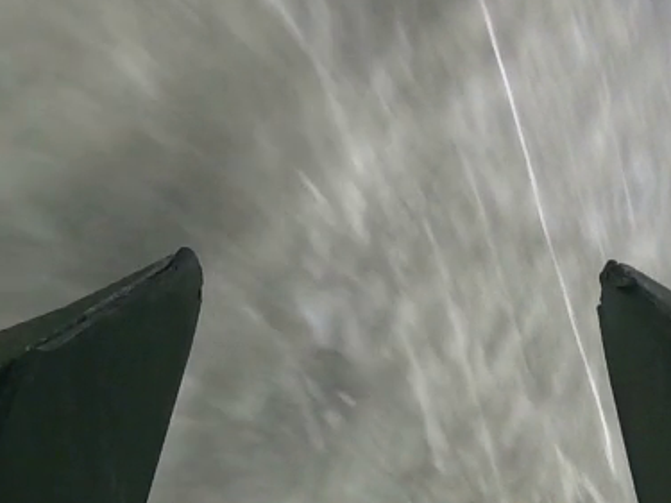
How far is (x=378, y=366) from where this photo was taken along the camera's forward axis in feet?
1.012

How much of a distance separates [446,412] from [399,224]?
0.291 feet

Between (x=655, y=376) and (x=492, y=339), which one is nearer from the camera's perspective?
(x=655, y=376)

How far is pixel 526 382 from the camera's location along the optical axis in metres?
0.350

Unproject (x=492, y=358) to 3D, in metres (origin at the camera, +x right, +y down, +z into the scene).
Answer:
(0.077, 0.052, 0.340)

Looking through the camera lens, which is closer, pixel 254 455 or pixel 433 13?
pixel 254 455

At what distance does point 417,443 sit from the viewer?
31.5 centimetres

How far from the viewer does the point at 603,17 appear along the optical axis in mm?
404

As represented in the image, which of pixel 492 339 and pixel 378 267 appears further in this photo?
pixel 492 339

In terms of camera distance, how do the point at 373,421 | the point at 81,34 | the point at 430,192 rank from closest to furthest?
the point at 81,34 < the point at 373,421 < the point at 430,192

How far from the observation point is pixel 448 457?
0.323m

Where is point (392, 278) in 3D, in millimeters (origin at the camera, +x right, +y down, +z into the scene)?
(26, 12, 315)

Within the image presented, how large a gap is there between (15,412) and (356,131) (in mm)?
237

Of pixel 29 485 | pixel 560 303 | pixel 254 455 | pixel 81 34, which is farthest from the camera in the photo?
pixel 560 303

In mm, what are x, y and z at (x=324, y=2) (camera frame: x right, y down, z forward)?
(-5, -111, 308)

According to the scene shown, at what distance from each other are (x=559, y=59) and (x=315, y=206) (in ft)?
0.594

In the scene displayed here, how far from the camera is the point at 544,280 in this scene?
361 mm

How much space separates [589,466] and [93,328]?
0.324 metres

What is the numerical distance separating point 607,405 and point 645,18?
0.246 m

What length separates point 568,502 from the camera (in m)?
0.357

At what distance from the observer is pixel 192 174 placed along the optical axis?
10.82 inches

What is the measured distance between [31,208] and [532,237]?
9.15 inches

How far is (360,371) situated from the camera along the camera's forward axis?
0.997 ft
